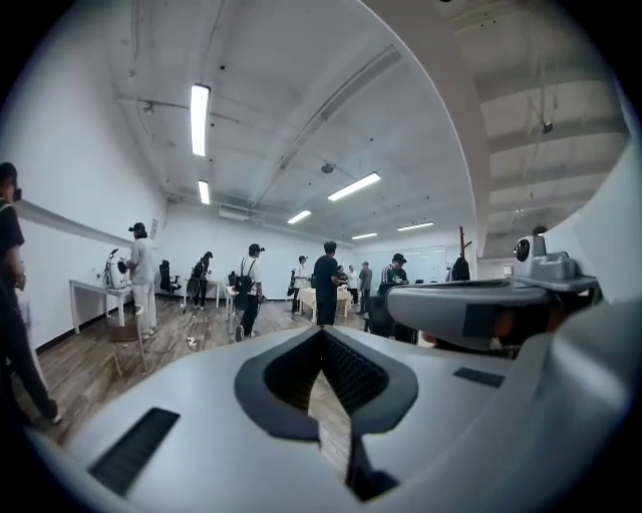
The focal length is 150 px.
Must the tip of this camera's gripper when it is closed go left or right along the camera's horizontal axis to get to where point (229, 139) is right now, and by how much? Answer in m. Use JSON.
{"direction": "left", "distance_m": 1.610}

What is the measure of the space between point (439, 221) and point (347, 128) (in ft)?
15.735

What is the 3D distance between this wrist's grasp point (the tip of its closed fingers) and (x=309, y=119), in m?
2.677

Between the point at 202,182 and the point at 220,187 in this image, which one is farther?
the point at 220,187

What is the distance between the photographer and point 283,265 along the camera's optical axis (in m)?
5.392

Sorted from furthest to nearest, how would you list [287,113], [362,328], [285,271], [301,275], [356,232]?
1. [356,232]
2. [285,271]
3. [301,275]
4. [362,328]
5. [287,113]

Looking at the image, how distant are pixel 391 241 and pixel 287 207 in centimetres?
415.7

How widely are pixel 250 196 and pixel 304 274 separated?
2829 mm

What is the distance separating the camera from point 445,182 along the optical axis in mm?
3015

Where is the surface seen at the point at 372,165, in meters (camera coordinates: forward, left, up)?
(2.904, -1.136, 1.873)

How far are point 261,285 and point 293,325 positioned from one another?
1441 millimetres

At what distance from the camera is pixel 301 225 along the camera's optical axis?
5.735m

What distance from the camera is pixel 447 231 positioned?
4.386m

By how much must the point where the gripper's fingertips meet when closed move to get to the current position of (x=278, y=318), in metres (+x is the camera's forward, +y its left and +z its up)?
(3.466, 1.063, -1.621)

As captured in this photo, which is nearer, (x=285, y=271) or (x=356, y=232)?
(x=285, y=271)

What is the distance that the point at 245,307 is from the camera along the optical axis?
2146 millimetres

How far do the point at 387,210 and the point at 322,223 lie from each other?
2.700 m

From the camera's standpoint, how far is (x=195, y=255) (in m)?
3.739

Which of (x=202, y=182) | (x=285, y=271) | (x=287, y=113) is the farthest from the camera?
(x=285, y=271)

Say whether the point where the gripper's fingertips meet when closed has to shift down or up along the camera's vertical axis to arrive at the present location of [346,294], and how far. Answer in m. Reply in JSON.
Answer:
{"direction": "down", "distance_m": 1.095}

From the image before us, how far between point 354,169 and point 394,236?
3.551 m

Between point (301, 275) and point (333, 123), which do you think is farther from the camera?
point (301, 275)

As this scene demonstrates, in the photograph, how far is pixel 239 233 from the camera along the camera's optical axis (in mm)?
4550

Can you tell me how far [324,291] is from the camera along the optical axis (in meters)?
2.162

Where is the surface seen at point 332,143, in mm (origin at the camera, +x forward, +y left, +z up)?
(2388, -227, 1974)

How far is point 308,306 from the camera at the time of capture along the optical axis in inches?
193.11

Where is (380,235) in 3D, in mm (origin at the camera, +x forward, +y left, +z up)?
(5953, -2500, 678)
